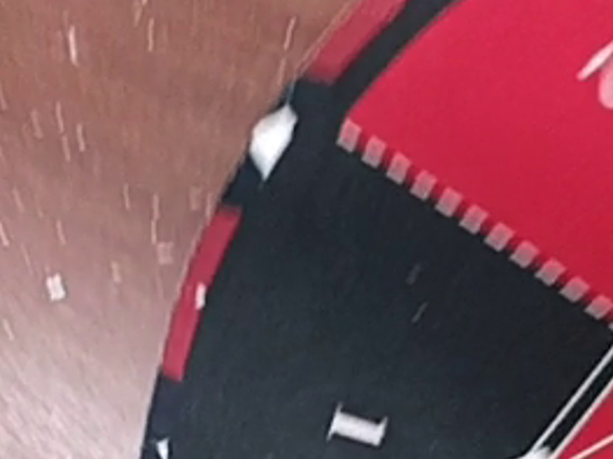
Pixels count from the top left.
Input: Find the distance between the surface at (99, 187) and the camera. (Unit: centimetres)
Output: It's 21.5 centimetres away.
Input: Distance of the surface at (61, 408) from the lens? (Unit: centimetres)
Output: Roughly 21.0 centimetres.
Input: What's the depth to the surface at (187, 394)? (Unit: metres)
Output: 0.201 metres from the camera.
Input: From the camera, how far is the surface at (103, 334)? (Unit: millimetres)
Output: About 210 millimetres from the camera.
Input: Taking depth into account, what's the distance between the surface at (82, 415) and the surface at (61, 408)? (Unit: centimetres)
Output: That's roughly 0.7 centimetres.
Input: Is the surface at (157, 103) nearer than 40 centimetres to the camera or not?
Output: yep
